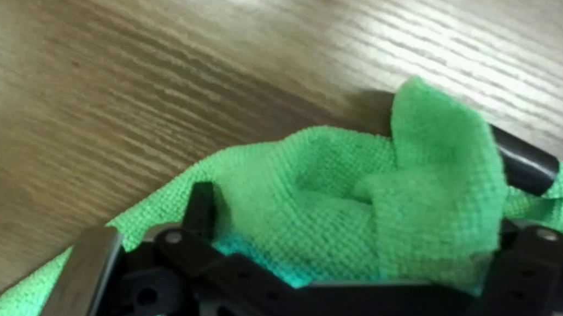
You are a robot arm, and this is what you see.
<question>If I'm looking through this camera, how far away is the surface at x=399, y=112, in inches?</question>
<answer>6.0</answer>
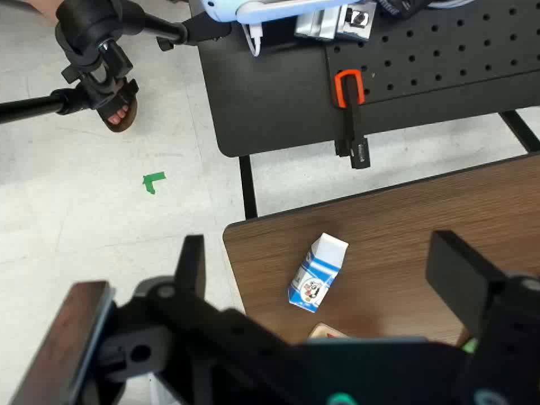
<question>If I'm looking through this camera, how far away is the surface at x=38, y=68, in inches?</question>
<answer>52.2</answer>
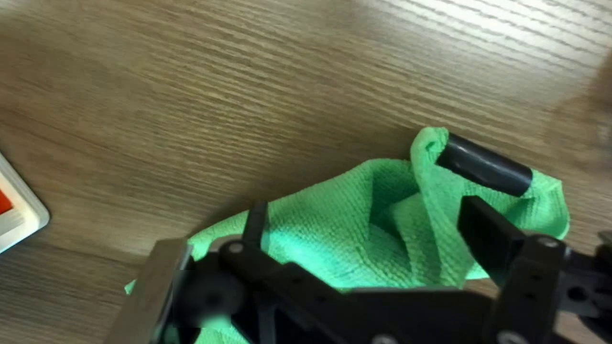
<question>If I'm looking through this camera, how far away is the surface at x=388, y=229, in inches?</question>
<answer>6.7</answer>
